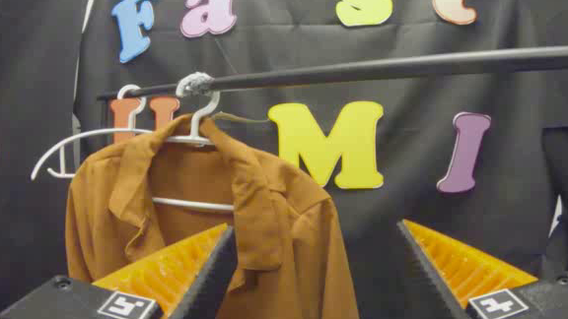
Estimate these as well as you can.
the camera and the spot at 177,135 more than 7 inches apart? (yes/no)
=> yes
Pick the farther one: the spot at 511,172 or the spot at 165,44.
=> the spot at 165,44
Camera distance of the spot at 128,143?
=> ~15.5 inches
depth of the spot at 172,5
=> ~39.6 inches
